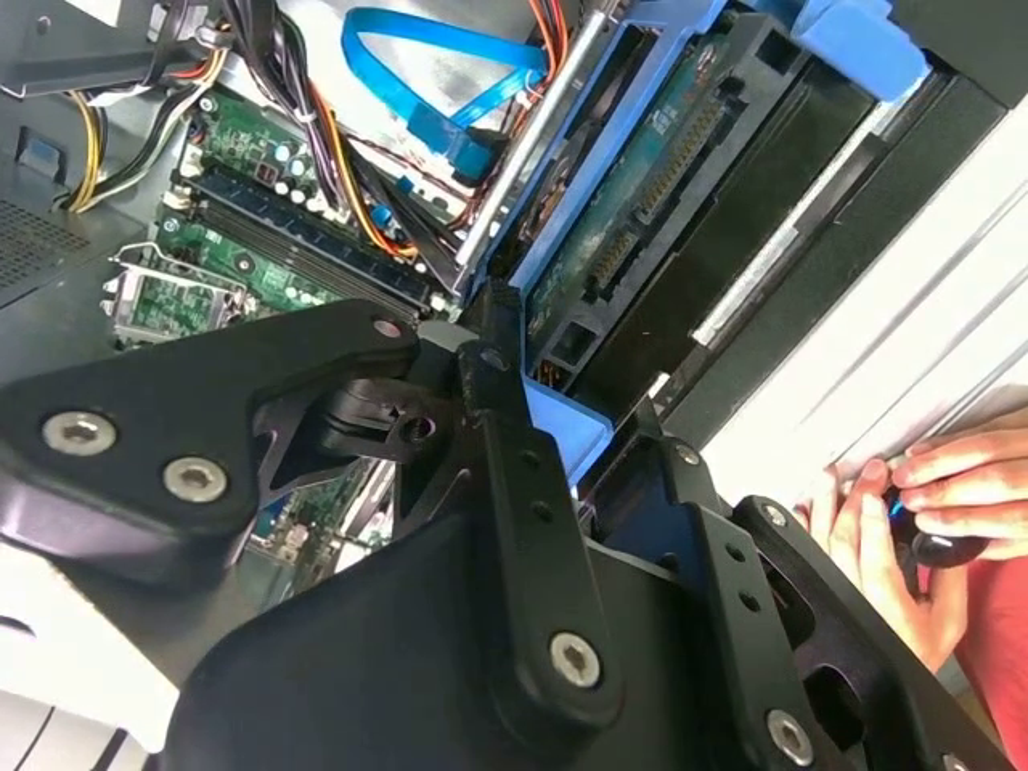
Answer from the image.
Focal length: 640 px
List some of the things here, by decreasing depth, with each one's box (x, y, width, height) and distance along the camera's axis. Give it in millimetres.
1. green motherboard: [247, 459, 126, 135], 434 mm
2. green motherboard: [156, 212, 185, 100], 370 mm
3. green motherboard: [190, 93, 141, 124], 327 mm

